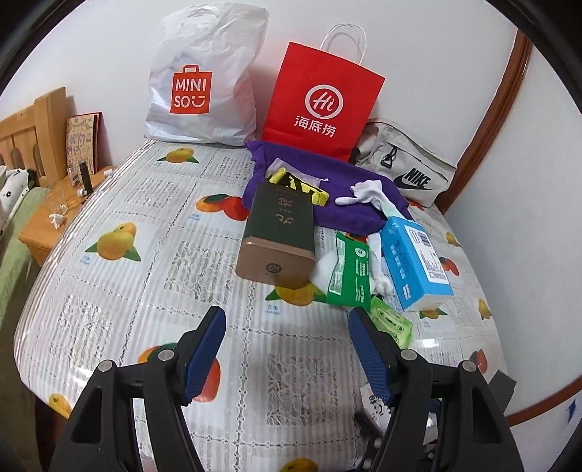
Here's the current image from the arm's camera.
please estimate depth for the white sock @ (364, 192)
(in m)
0.430 m

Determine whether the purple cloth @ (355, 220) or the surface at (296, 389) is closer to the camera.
the surface at (296, 389)

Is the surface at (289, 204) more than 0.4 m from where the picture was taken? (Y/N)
N

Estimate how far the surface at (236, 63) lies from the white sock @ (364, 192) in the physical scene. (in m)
0.357 m

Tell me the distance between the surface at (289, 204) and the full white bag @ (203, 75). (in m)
0.303 m

